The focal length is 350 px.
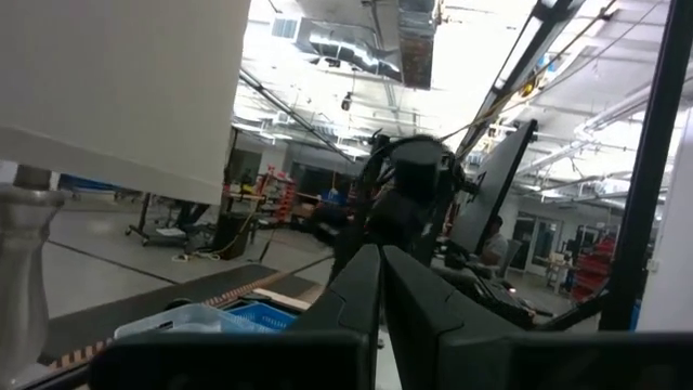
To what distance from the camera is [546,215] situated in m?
4.429

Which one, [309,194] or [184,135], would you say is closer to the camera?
[184,135]

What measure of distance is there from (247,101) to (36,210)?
521.9 cm

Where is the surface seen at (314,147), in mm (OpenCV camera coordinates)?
(-515, -741, 5160)

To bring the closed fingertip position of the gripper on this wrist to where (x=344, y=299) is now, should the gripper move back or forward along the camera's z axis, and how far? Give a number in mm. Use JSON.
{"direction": "back", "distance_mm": 40}

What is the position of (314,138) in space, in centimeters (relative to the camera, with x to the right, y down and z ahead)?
(-51.5, -88.5, 515.8)

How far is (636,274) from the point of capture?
0.621m

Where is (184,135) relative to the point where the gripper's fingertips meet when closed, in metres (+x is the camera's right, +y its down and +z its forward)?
(-0.122, -0.061, 0.127)

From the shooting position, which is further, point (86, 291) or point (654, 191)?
point (86, 291)

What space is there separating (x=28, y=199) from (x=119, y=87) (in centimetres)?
13.5

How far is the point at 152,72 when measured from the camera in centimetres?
20.4

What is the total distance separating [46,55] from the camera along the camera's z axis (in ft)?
0.529

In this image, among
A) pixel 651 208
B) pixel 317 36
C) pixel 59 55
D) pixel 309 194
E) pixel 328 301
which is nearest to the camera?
pixel 328 301

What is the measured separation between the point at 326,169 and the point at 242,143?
50.40 inches

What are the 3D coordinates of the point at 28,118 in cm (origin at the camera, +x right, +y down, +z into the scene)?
(-14.5, -3.6, 15.7)

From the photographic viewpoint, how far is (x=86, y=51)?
17.3 cm

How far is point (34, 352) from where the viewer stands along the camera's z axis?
266 millimetres

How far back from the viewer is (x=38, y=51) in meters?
0.159

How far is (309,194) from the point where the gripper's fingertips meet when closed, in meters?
5.058

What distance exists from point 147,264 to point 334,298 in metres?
3.575

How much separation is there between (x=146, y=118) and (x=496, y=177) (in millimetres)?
847

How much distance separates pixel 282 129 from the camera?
5.151 m

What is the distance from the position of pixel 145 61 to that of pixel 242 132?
5.208 meters

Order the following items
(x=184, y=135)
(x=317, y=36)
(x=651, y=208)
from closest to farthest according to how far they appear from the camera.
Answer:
1. (x=184, y=135)
2. (x=651, y=208)
3. (x=317, y=36)

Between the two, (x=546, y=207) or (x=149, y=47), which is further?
(x=546, y=207)

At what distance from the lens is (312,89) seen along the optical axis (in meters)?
5.042

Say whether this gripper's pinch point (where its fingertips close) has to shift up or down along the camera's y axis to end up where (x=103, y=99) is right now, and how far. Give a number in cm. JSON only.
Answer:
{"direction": "up", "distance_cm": 7.1}
